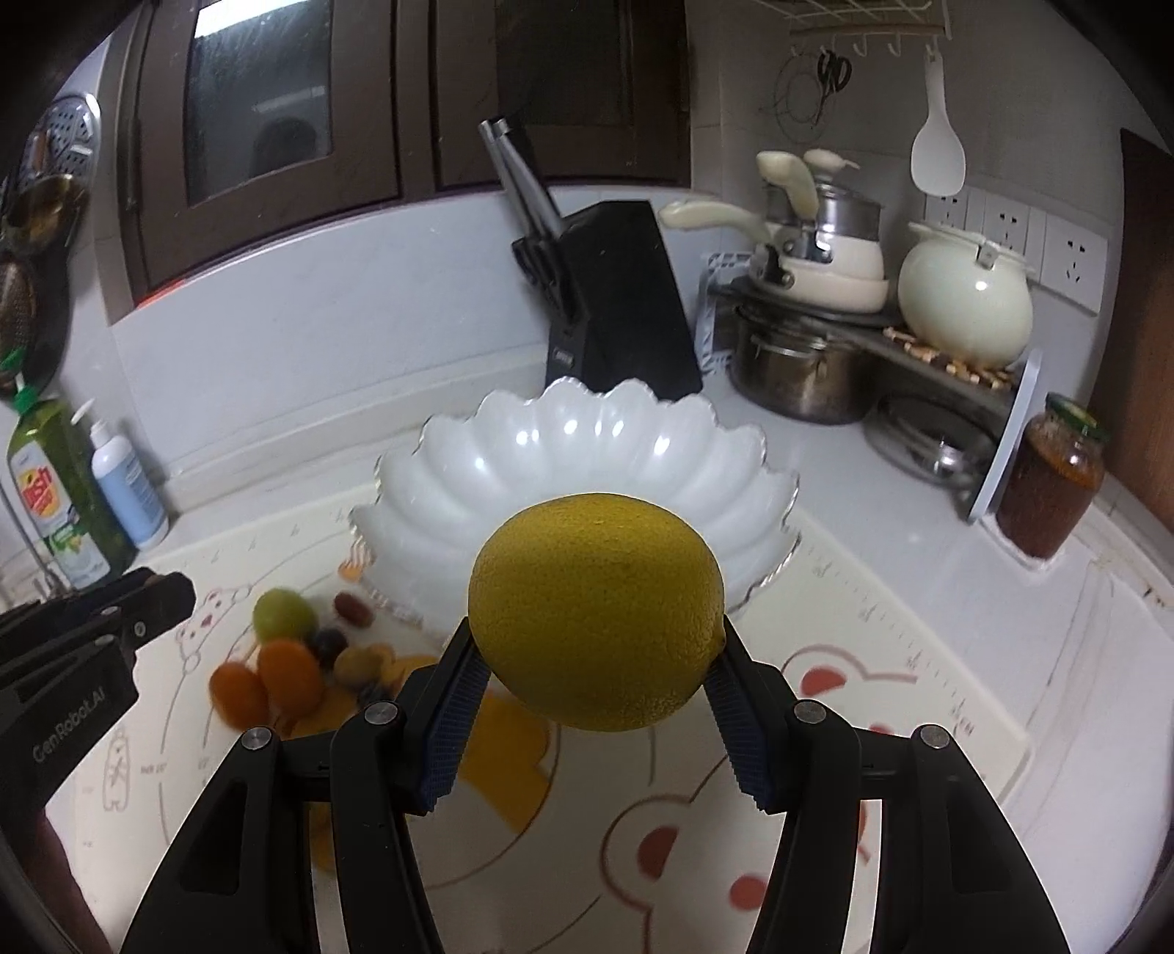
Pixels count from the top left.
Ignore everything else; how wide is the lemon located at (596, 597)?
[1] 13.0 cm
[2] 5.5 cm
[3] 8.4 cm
[2] 5.5 cm
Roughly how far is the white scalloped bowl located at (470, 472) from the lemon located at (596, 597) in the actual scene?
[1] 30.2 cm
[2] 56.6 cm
[1] 30.2 cm
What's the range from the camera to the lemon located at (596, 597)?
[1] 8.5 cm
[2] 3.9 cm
[1] 8.5 cm
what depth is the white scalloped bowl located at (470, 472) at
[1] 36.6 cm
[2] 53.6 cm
[1] 36.6 cm
